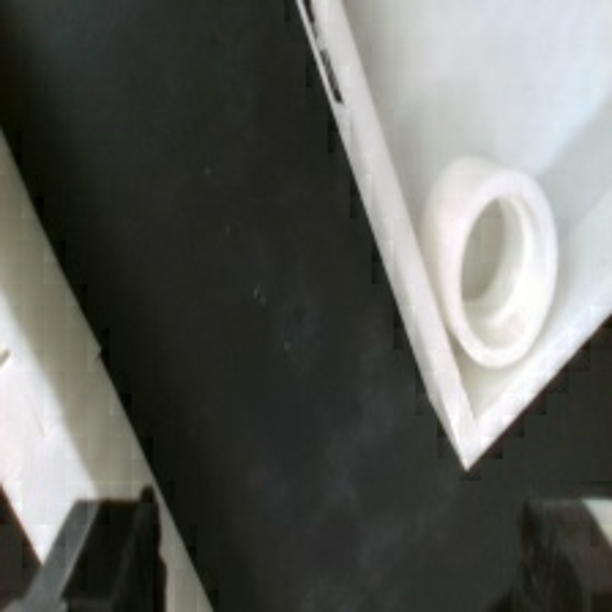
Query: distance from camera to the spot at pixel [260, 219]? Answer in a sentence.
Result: From the viewpoint of this photo, the spot at pixel [260, 219] is 0.142 m away.
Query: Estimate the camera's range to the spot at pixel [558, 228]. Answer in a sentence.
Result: The spot at pixel [558, 228] appears at a camera distance of 0.149 m.
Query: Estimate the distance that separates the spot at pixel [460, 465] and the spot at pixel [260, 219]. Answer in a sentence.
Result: As the crow flies, the spot at pixel [460, 465] to the spot at pixel [260, 219] is 0.090 m.
